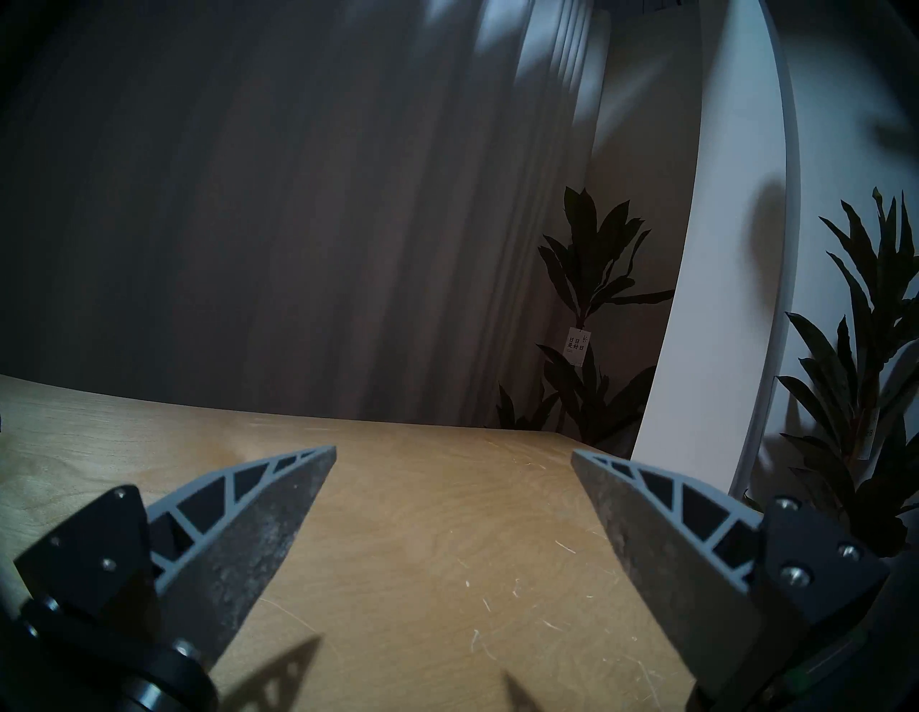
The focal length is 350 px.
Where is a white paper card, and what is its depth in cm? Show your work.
Pixel: (577, 343)
Edges: (571, 364), (581, 329)
Span in the image = √((581 − 571)² + (364 − 329)²) = 36 px
Physical span ≈ 12.6 cm
Distance = focal length × physical span ÷ span in the image = 350 × 12.6 ÷ 36 = 122.5 cm
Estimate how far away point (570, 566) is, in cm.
25.7
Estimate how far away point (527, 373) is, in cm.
151.5
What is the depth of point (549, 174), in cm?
139.7
